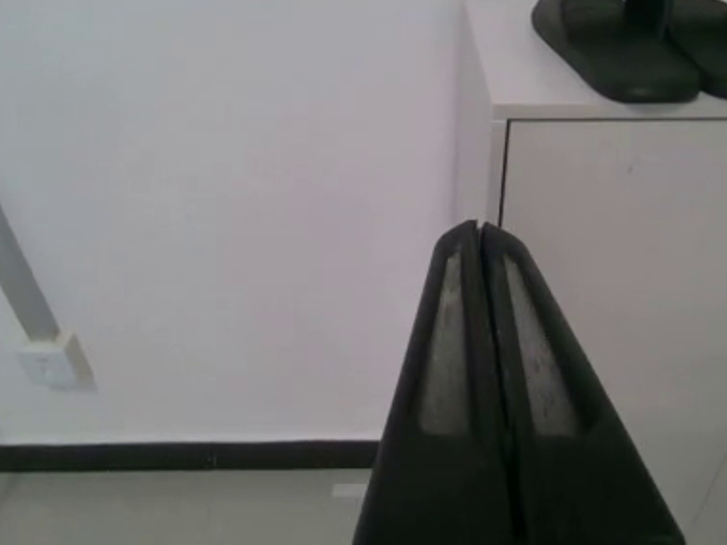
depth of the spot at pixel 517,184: 35.9 cm.
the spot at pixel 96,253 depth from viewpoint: 73.3 cm.
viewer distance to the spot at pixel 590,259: 39.4 cm.
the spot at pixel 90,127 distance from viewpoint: 64.1 cm.
